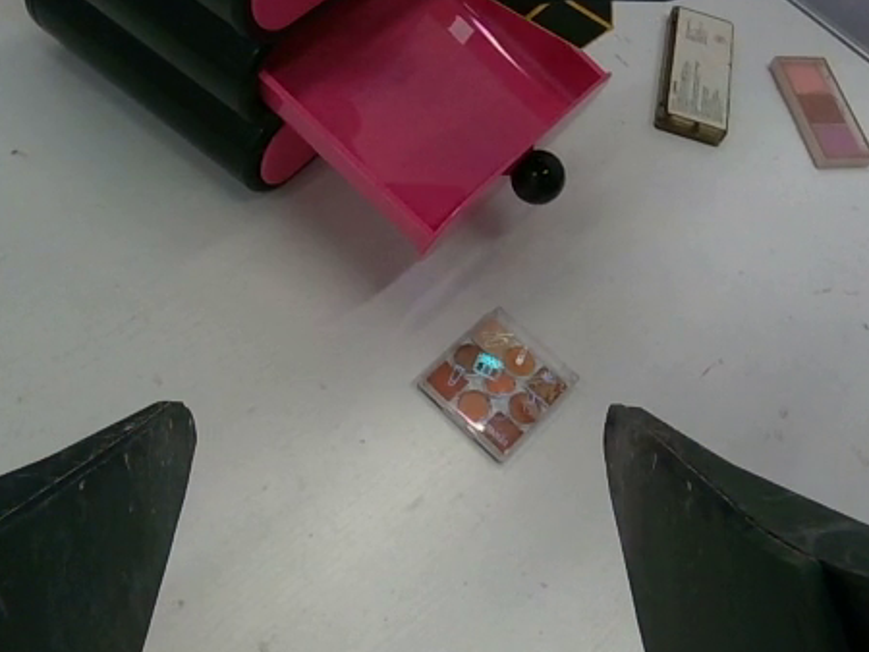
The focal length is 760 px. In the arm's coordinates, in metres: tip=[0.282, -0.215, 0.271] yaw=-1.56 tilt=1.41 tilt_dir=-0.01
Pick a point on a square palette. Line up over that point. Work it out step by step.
Square palette: at (495, 382)
Where the gripper would land: (327, 630)
Error right in the image ≈ 0.085 m
Error up in the image ≈ 0.136 m
Image right, in the arm's axes = (cos(yaw), sin(yaw)) = (cos(-1.56), sin(-1.56)) = (0.011, -1.000)
Image up, in the arm's axes = (-sin(yaw), cos(yaw)) = (1.000, 0.011)
Move = error right × image right + error up × image up = 0.085 × (0.011, -1.000) + 0.136 × (1.000, 0.011) = (0.137, -0.084) m
Target = tip + move = (0.282, -0.215) + (0.137, -0.084) = (0.419, -0.299) m
Length of the move = √(0.137² + (-0.084)²) = 0.161 m
Lined up before moving (within 0.02 m)? 0.161 ≥ 0.02, so no
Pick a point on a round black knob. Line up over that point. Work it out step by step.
Round black knob: at (537, 180)
Where the gripper would land: (327, 630)
Error right in the image ≈ 0.094 m
Error up in the image ≈ 0.225 m
Image right, in the arm's axes = (cos(yaw), sin(yaw)) = (cos(-1.56), sin(-1.56)) = (0.011, -1.000)
Image up, in the arm's axes = (-sin(yaw), cos(yaw)) = (1.000, 0.011)
Move = error right × image right + error up × image up = 0.094 × (0.011, -1.000) + 0.225 × (1.000, 0.011) = (0.226, -0.092) m
Target = tip + move = (0.282, -0.215) + (0.226, -0.092) = (0.508, -0.307) m
Length of the move = √(0.226² + (-0.092)²) = 0.244 m
Lined up before moving (within 0.02 m)? 0.244 ≥ 0.02, so no
